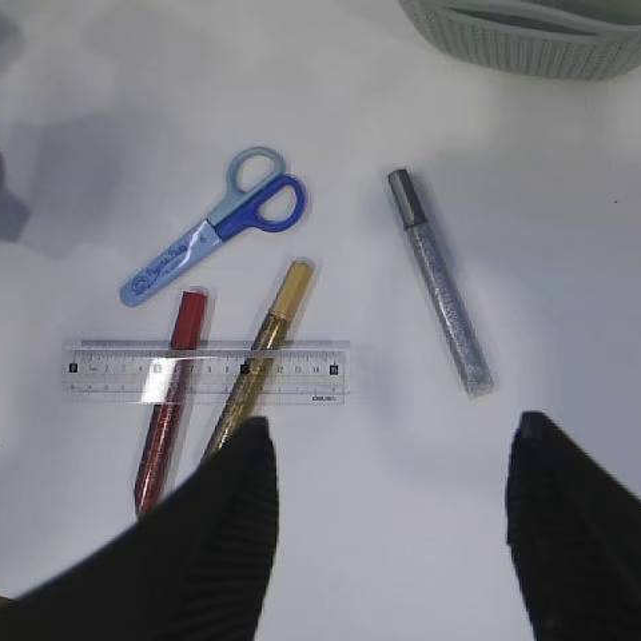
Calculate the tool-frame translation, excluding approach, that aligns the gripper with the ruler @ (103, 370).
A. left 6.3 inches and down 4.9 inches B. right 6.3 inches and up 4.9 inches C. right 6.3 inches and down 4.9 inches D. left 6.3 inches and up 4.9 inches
A. left 6.3 inches and down 4.9 inches
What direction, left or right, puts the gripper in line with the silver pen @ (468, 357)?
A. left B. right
B. right
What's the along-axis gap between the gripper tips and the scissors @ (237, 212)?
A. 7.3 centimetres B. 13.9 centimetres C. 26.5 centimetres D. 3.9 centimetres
C. 26.5 centimetres
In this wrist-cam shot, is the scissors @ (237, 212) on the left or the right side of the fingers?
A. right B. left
B. left
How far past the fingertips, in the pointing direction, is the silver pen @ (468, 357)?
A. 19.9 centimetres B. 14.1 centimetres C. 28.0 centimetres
A. 19.9 centimetres
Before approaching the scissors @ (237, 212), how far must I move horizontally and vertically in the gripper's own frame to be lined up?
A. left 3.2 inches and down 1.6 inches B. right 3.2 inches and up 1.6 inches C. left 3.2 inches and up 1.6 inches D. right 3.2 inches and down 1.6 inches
A. left 3.2 inches and down 1.6 inches
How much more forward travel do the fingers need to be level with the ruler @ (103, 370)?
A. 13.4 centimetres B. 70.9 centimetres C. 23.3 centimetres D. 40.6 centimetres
C. 23.3 centimetres
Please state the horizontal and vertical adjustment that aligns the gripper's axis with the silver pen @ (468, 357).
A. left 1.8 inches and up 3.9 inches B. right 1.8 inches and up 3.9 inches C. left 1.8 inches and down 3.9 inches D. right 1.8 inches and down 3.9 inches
D. right 1.8 inches and down 3.9 inches
